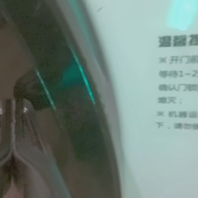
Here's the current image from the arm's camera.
(1) depth from camera for the spot at column 168, row 22
Report lengths in m.
Solution: 0.134 metres
(2) How far is the spot at column 143, row 116 away from the printed notice at pixel column 194, row 85? Report lengths in m.
Solution: 0.029 metres
(3) Does the gap between the lens and the printed notice at pixel column 194, row 85 exceed 0.09 metres?
Solution: yes
(4) What's the depth of the spot at column 143, row 116 in this frame? Report lengths in m.
Solution: 0.164 metres
(5) What's nearer the camera in this picture, the spot at column 143, row 39 or the spot at column 129, row 113?
Solution: the spot at column 143, row 39
(6) Distance of the spot at column 183, row 44 relative to the spot at column 129, row 113? Report lengths in m.
Solution: 0.044 metres
(7) Would you say the spot at column 193, row 41 sits under 0.06 metres away from the camera?
Solution: no
